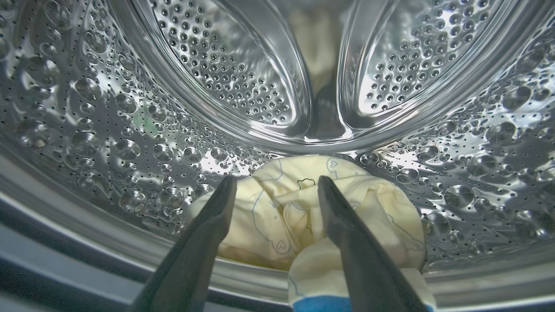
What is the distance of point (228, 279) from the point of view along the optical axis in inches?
6.05

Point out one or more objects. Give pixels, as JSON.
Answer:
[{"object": "cream garment", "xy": [277, 216]}]

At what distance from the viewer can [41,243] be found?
0.105 metres

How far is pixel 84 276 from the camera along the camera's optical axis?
11.3 cm

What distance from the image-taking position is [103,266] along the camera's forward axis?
122mm

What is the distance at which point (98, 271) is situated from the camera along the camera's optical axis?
0.388 ft

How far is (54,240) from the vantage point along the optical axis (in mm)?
110

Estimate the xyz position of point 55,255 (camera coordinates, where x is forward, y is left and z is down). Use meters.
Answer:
(0.107, 0.118, 0.056)

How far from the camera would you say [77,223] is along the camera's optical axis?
4.82 inches

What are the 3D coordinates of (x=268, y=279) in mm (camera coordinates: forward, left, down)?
(154, 6, 95)

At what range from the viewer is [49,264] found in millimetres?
104
